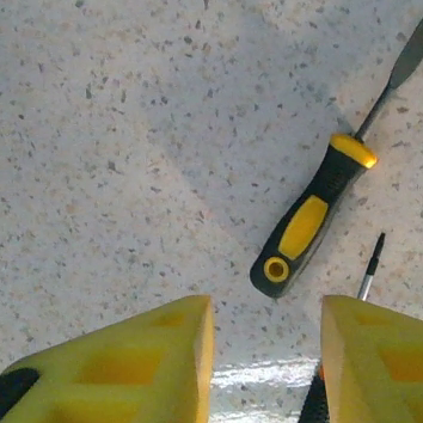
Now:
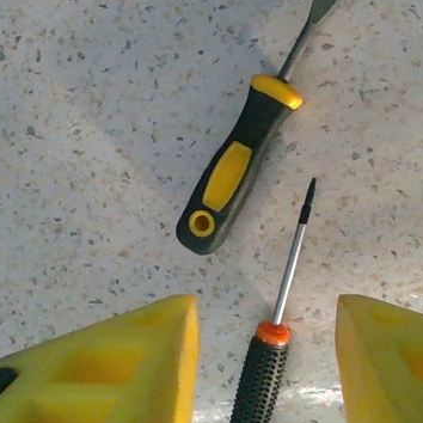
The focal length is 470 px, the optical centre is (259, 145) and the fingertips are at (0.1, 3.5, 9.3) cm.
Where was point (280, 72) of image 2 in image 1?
[357, 132]
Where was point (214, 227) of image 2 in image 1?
[288, 274]
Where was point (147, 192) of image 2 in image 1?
[220, 232]
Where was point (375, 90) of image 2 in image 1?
out of view
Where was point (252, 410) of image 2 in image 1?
out of view
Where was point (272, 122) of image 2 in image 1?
[348, 179]
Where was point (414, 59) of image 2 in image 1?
out of view
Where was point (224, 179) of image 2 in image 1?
[300, 230]
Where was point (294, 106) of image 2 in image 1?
[369, 166]
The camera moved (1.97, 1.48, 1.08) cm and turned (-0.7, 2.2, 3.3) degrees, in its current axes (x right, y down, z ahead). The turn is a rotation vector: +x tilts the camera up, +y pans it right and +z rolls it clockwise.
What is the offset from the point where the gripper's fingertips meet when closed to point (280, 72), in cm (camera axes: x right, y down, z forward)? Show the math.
In image 1: (357, 132)
Lens distortion: small
With the camera's turn undone = (357, 132) rotated by (0.7, -2.2, -3.3) degrees = (337, 121)
Parallax in x = 337 - 280 = 57 px
Pixels from centre = 337 - 259 = 78 px
Depth = (focal length * move right - pixels from centre * move ahead) / parallax = (470 * 1.97 - 78 * 1.08) / 57 = (925.9 - 84.24) / 57 = 841.66 / 57 = 14.8 cm
Right of the camera = (x - centre x) * depth / focal length = (280 - 259) * 14.8 / 470 = 0.7 cm
Down from the camera = (y - centre y) * depth / focal length = (72 - 145) * 14.8 / 470 = -2.3 cm
From the fingertips = (right, down, depth) - fingertips = (0.7, -2.3, 14.8) - (0.1, 3.5, 9.3) = (0.6, -5.8, 5.5) cm
Would closing now pinch that exact spot? no
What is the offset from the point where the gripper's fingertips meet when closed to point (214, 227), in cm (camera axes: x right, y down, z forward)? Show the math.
In image 1: (288, 274)
Lens distortion: small
With the camera's turn undone = (288, 274) rotated by (0.7, -2.2, -3.3) degrees = (277, 266)
Parallax in x = 277 - 214 = 63 px
Pixels from centre = 277 - 259 = 18 px
Depth = (focal length * move right - pixels from centre * move ahead) / parallax = (470 * 1.97 - 18 * 1.08) / 63 = (925.9 - 19.44) / 63 = 906.46 / 63 = 14.4 cm
Right of the camera = (x - centre x) * depth / focal length = (214 - 259) * 14.4 / 470 = -1.4 cm
Down from the camera = (y - centre y) * depth / focal length = (227 - 145) * 14.4 / 470 = 2.5 cm
From the fingertips = (right, down, depth) - fingertips = (-1.4, 2.5, 14.4) - (0.1, 3.5, 9.3) = (-1.5, -1.0, 5.1) cm
Would closing now pinch that exact spot? no
